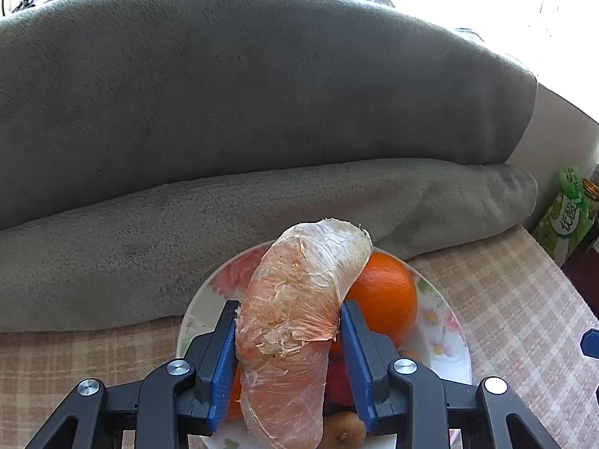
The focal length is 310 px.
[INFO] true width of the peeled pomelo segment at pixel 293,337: 3cm
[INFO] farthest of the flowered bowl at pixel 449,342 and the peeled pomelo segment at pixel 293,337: The flowered bowl
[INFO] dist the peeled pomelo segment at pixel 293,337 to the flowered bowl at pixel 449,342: 14cm
